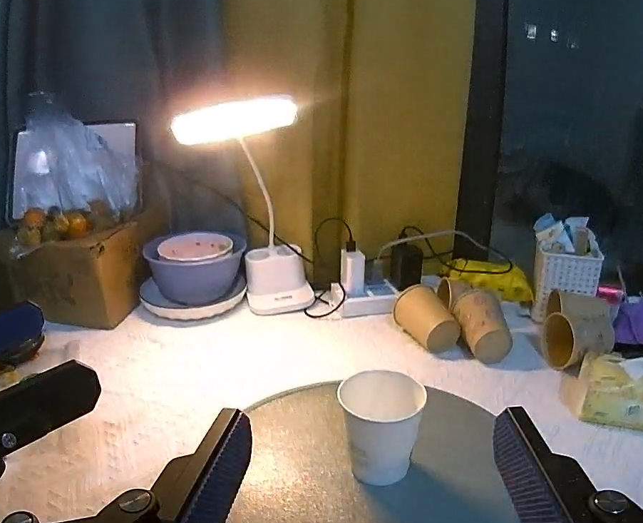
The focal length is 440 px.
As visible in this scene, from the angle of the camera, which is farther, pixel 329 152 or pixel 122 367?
pixel 329 152

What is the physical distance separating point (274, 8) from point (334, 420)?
1.846 feet

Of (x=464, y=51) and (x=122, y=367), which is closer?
(x=122, y=367)

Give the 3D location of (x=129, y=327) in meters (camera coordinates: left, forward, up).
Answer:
(0.286, 0.602, -0.092)

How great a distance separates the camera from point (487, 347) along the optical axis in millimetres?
507

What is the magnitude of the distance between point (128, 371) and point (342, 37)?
562 millimetres

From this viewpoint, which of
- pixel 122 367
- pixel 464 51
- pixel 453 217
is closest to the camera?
pixel 122 367

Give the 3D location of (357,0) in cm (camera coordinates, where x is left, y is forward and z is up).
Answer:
(-4.3, 58.3, 39.8)

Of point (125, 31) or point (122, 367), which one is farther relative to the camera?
point (125, 31)

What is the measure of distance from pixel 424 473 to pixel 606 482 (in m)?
0.18

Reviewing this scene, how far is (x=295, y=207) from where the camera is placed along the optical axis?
68.7 centimetres

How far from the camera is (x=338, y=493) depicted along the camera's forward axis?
333 mm

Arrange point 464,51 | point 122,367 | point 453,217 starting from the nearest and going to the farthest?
point 122,367, point 464,51, point 453,217

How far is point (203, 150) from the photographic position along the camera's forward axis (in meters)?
0.71

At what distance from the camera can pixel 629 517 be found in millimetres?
56

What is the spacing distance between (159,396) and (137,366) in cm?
7.3

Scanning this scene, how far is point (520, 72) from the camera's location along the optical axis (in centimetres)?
74.5

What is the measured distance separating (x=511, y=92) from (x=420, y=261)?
0.41 m

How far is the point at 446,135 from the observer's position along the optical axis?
2.128ft

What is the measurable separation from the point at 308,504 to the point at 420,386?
0.14 m

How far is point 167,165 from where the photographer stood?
739mm

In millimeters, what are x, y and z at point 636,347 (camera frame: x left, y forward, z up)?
(-420, 470, -109)

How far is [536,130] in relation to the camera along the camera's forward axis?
0.79 meters
